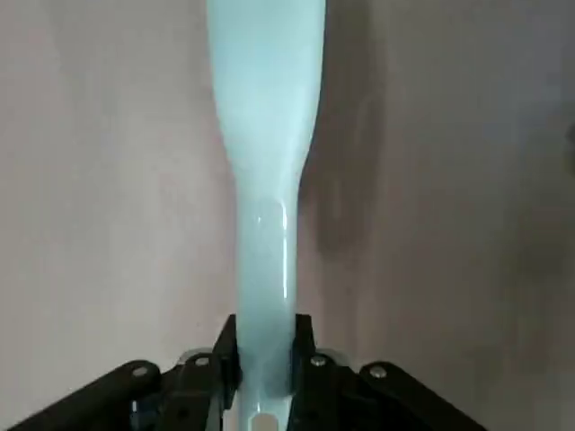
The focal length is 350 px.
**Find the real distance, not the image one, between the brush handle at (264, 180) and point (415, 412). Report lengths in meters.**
The distance is about 0.087 meters.

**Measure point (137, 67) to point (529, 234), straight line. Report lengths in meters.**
0.275 meters

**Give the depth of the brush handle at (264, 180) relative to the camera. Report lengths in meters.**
Maybe 0.130 meters.

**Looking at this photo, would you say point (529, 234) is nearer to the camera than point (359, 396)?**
No

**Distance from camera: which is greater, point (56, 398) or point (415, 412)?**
Point (56, 398).

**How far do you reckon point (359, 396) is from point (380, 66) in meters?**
~0.180 meters

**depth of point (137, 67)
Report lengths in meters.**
I'd say 0.210 meters.

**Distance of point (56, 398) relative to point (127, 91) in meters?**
Around 0.261 meters, point to point.

